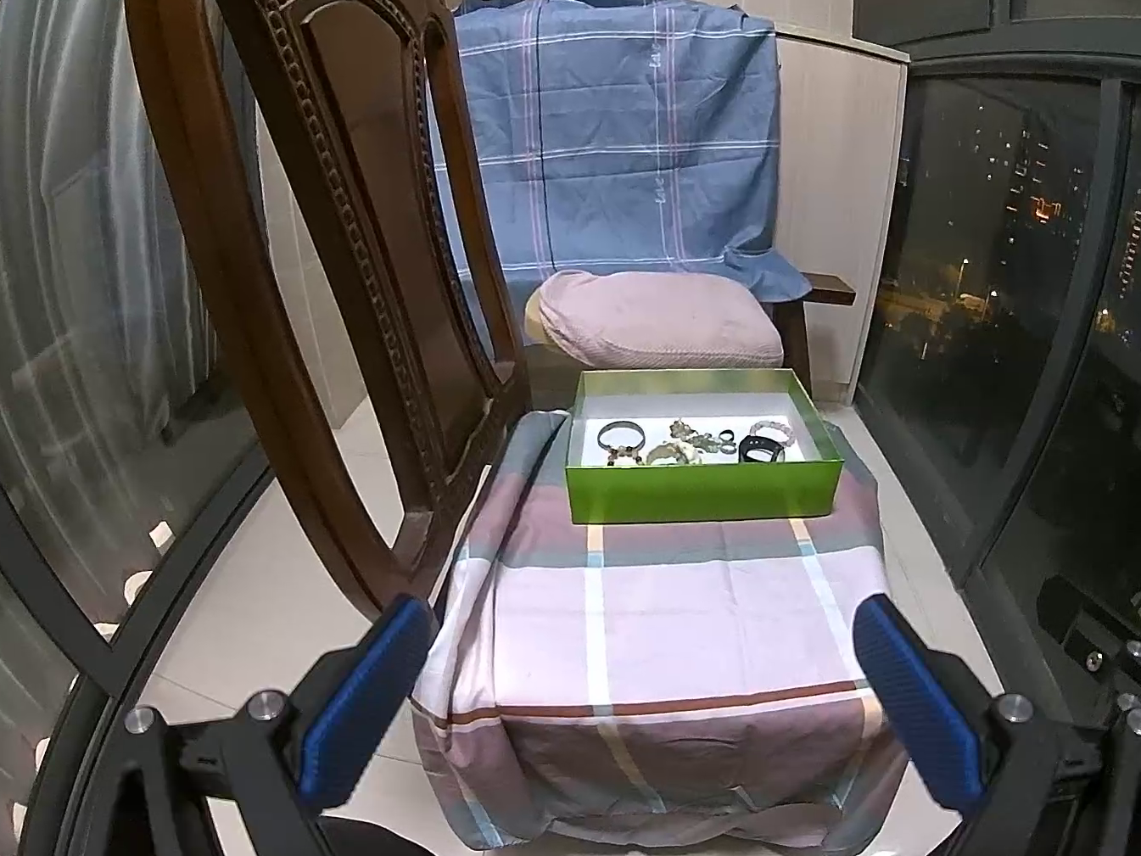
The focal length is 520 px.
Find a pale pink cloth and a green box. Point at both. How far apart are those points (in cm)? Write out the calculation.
Pale pink cloth: pixel (618, 321), depth ≈ 76.8 cm
Green box: pixel (716, 489), depth ≈ 50.1 cm
Difference across the image ≈ 25.4 cm
Depth difference = 76.8 - 50.1 = 26.7 cm
Total distance = sqrt(difference across the image^2 + depth difference^2) = sqrt(25.4^2 + 26.7^2) = 36.9 cm
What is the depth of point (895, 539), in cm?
110.0
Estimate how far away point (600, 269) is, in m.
1.190
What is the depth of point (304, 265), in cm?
111.5
